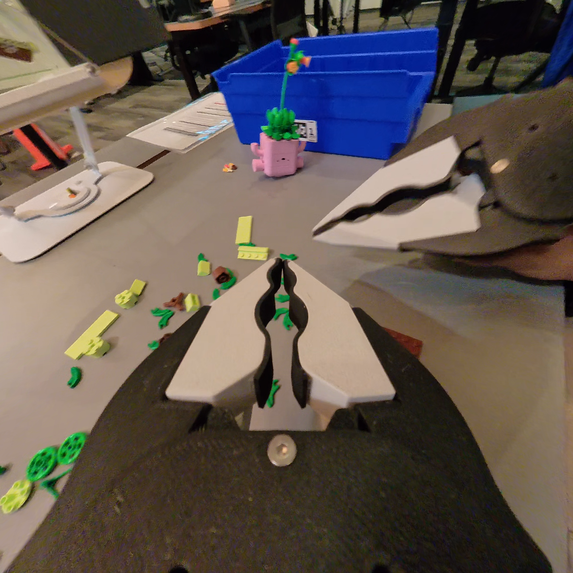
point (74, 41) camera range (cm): 27.1
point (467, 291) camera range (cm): 20.9
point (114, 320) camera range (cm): 23.4
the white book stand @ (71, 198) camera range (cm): 36.7
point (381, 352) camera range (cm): 7.7
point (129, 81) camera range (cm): 371.8
